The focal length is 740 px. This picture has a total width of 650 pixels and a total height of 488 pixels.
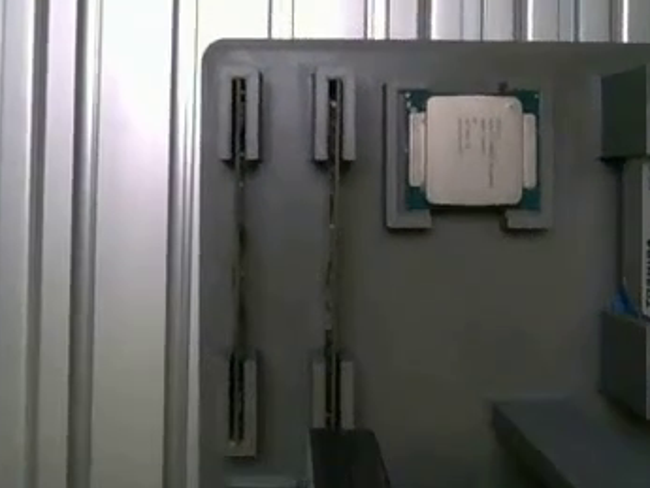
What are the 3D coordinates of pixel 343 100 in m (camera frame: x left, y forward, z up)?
(-0.007, 0.272, 0.053)

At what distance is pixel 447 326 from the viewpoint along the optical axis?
0.305 m

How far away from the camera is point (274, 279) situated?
0.299 metres

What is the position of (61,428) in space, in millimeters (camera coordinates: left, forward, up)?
(108, 306, -76)

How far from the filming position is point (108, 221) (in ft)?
0.988

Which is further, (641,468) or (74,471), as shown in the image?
(74,471)

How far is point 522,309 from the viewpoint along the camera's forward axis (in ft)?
1.005

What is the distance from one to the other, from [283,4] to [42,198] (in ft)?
0.420

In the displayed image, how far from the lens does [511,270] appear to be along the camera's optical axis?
12.00 inches

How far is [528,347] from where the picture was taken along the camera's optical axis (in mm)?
308

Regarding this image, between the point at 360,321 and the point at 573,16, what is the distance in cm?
15.5

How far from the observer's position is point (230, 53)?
11.53 inches

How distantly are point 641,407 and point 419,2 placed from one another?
0.177 metres

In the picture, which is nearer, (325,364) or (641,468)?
(641,468)

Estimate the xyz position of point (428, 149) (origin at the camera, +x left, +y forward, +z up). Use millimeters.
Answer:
(-40, 286, 36)

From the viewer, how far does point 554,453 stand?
0.811ft

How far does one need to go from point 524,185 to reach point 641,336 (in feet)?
0.223

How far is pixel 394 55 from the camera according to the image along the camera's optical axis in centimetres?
29.6

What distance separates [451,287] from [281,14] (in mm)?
131

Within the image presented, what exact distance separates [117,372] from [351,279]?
0.103 m
